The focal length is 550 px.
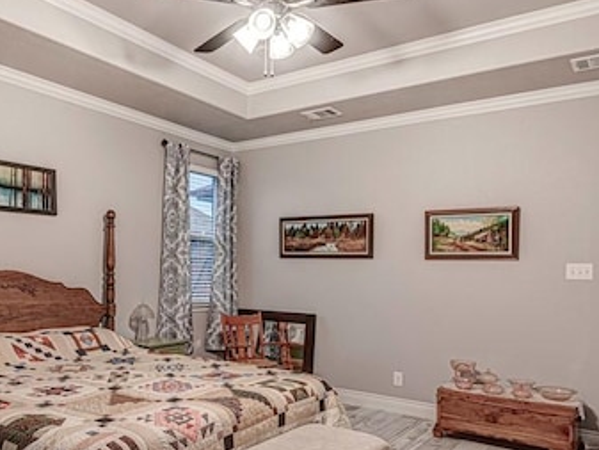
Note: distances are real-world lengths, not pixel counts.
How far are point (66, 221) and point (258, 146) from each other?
239 centimetres

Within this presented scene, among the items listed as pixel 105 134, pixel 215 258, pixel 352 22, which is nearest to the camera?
pixel 352 22

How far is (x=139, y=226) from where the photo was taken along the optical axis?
4.92 metres

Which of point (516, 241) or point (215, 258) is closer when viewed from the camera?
point (516, 241)

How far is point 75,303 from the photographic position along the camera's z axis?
4.12 metres

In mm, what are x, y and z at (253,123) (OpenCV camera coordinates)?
(-465, -952, 5354)

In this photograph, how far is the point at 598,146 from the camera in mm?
4493

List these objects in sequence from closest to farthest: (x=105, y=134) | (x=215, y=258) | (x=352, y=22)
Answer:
(x=352, y=22)
(x=105, y=134)
(x=215, y=258)

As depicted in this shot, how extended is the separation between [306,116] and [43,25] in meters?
2.49

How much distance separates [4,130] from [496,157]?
384cm

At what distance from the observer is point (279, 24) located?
2904 mm

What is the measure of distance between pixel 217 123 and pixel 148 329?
2.06 m

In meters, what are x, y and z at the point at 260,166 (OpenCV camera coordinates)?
(-0.45, -0.62, 6.02)

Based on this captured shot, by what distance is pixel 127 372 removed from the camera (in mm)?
3193

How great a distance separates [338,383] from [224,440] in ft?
10.3

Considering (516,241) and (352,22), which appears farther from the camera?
(516,241)

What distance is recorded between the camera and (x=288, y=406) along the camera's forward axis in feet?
9.34

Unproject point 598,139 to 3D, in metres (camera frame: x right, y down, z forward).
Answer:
(2.15, -0.60, 4.49)

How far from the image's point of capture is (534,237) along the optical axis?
15.3 feet

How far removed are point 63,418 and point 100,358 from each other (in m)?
1.68

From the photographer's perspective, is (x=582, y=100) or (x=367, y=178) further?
(x=367, y=178)

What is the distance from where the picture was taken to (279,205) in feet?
19.2

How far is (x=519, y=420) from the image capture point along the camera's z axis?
4.08m
